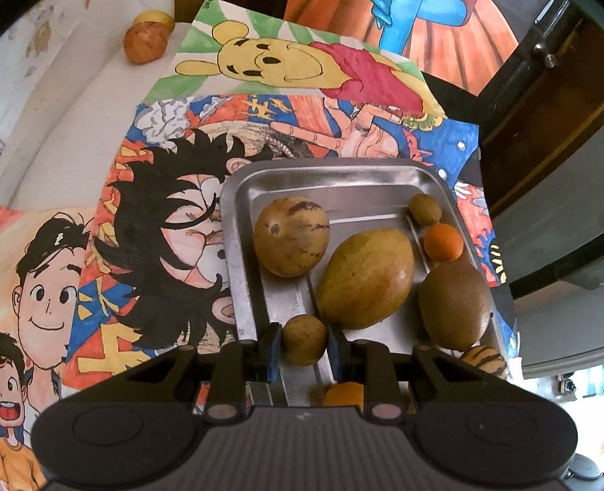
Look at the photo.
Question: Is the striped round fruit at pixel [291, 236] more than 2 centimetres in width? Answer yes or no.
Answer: yes

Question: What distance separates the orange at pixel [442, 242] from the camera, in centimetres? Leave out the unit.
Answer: 19.4

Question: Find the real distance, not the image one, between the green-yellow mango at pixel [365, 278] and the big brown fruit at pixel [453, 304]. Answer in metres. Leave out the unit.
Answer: 0.065

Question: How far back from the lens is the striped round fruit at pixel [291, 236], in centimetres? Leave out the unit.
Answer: 15.6

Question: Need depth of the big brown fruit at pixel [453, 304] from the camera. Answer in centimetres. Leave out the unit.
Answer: 15.8

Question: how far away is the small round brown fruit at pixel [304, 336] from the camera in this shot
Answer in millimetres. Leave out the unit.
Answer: 135

